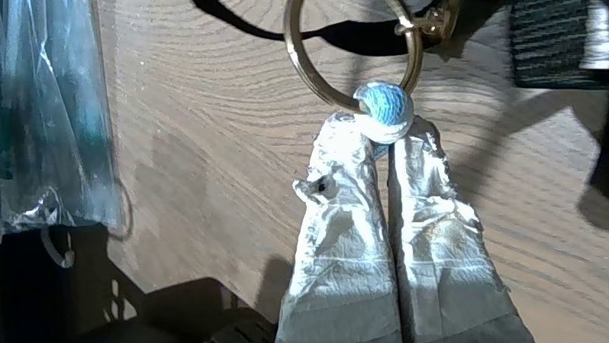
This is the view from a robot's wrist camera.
What's the z-distance of pixel (541, 104) from the camera?
I'd estimate 251 mm.

I need to know which of pixel (210, 104) and pixel (449, 93) is farther from the camera.
I'd go with pixel (210, 104).

Figure out whether pixel (44, 197) or pixel (188, 118) is nearer the camera.
Looks like pixel (188, 118).

Hey, which is nearer the camera, pixel (44, 116) or pixel (253, 183)?
That's pixel (253, 183).

In the actual world, pixel (188, 118) is how far from pixel (541, 104)?
Roughly 321 mm.

